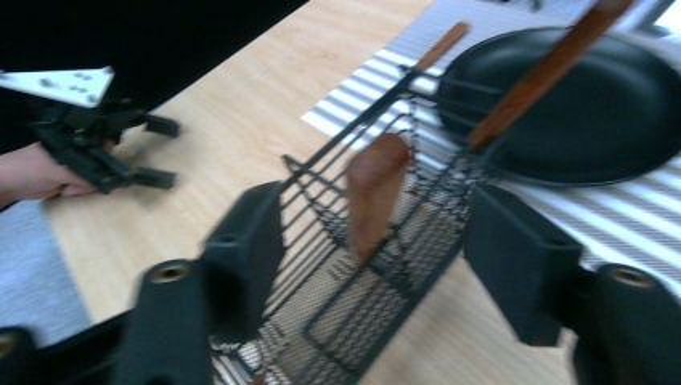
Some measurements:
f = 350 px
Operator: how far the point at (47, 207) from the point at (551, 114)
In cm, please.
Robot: 58.2
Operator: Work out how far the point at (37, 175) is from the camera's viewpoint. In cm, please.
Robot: 37.7
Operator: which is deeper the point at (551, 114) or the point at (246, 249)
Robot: point at (551, 114)
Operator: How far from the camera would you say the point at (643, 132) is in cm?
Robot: 30.1
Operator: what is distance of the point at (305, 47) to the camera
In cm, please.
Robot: 50.8
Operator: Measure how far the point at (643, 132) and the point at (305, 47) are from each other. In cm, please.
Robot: 40.8
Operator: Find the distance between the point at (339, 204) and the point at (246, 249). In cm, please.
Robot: 26.8
